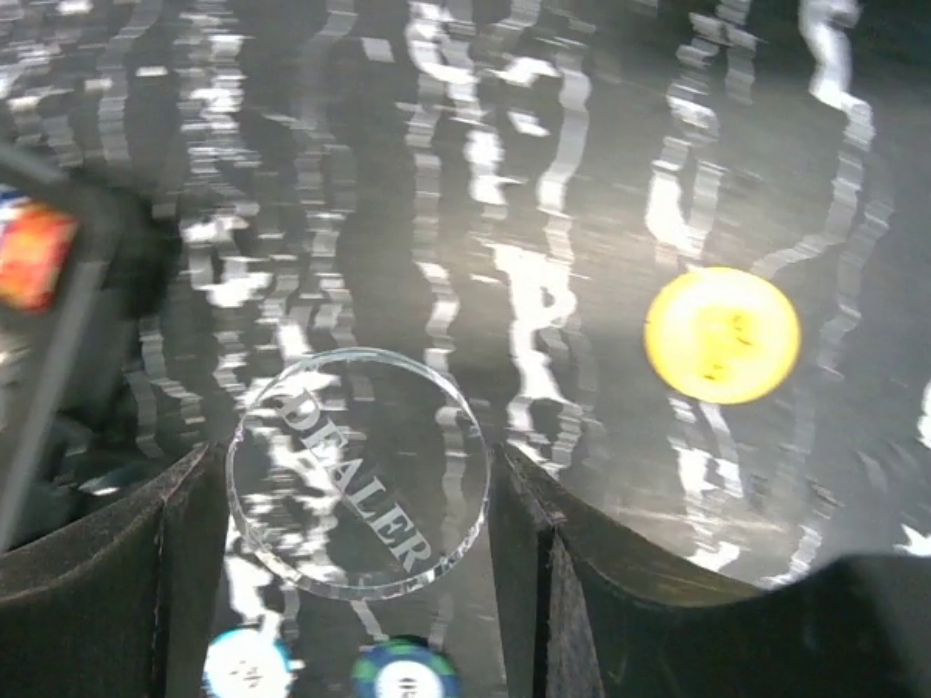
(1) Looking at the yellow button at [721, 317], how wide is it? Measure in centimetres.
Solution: Around 5.5 cm
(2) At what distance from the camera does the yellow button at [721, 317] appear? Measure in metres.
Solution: Around 0.252 m
